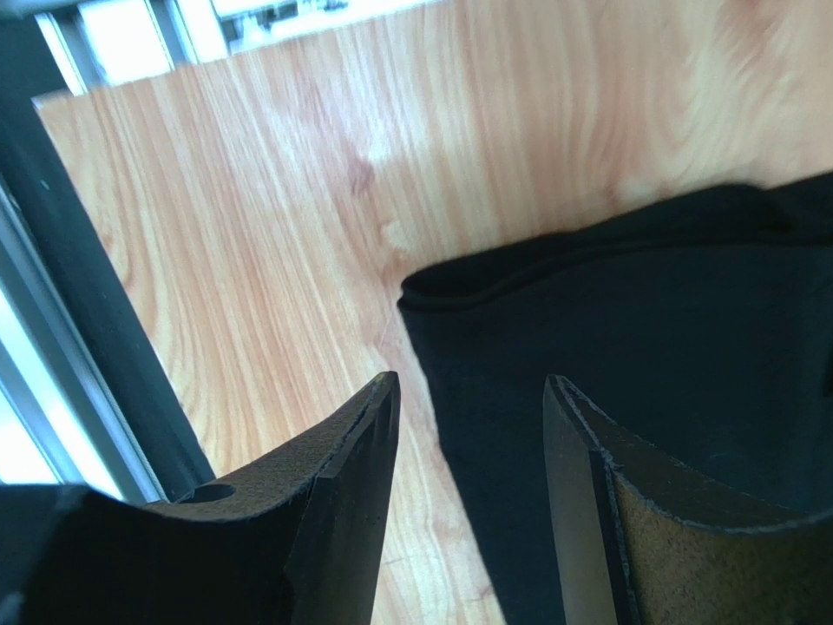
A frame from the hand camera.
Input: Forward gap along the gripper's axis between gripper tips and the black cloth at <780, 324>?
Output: 3.4 cm.
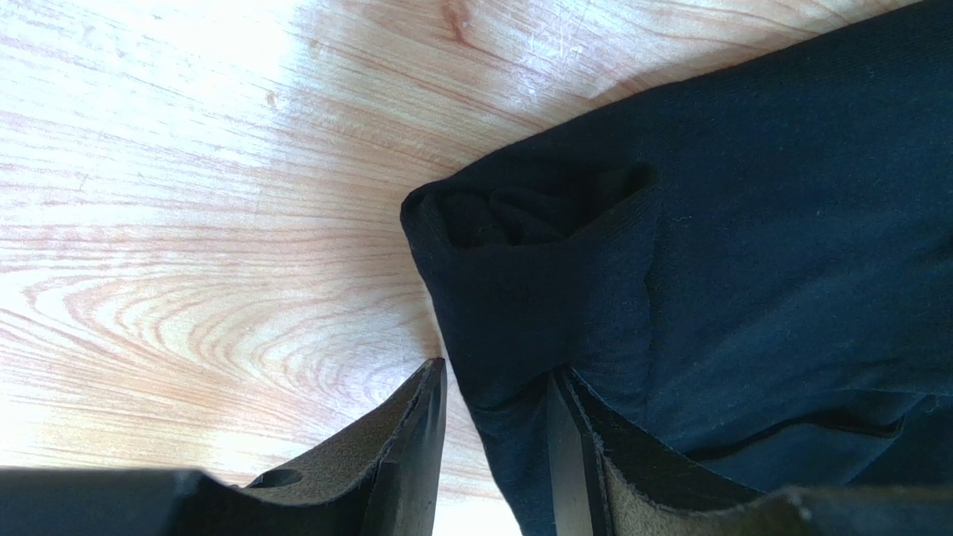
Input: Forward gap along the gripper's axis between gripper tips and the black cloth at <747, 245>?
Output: 2.2 cm.
